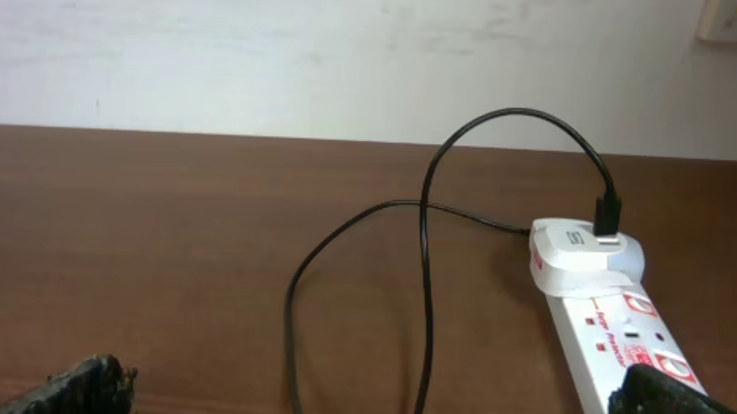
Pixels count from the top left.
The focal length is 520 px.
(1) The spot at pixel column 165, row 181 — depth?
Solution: 52.8 centimeters.
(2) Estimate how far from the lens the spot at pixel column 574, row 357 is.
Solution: 31.4 centimeters.
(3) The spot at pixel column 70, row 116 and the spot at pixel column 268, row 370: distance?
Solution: 49.0 centimeters.
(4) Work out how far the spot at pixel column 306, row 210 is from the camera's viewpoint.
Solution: 48.4 centimeters.
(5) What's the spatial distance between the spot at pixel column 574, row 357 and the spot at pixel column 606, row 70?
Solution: 38.3 centimeters.
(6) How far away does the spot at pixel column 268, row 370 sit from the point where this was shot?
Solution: 31.9 centimeters.
